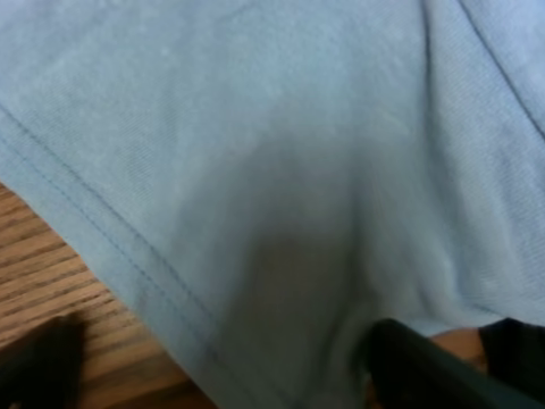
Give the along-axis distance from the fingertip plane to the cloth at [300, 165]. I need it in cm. About 2.5 cm.
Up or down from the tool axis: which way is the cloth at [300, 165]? Move up.
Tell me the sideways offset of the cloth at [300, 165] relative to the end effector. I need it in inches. 0.8 in to the right, roughly.
